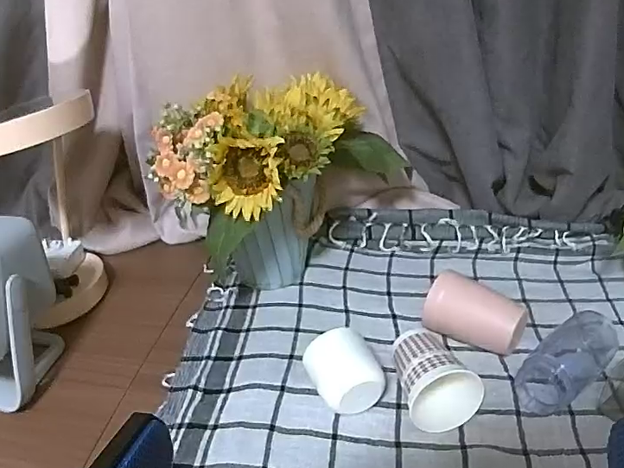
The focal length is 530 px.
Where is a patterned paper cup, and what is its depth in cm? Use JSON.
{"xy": [438, 380], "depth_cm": 48.1}
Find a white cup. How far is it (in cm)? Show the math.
Pixel: (344, 369)
Edge pixels: (322, 333), (367, 408)
Size in the image = √((367 − 322)² + (408 − 333)²) = 87 px
Physical size ≈ 8.5 cm
Depth = focal length × physical size / size in the image = 530 × 8.5 / 87 = 51.8 cm
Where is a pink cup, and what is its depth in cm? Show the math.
Pixel: (474, 311)
Edge pixels: (427, 294), (521, 335)
Size in the image = √((521 − 427)² + (335 − 294)²) = 103 px
Physical size ≈ 11.6 cm
Depth = focal length × physical size / size in the image = 530 × 11.6 / 103 = 59.7 cm
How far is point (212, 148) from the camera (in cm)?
53.9
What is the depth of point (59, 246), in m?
0.696
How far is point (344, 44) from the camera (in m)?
0.690
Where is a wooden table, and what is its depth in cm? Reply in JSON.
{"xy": [101, 362], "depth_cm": 57.4}
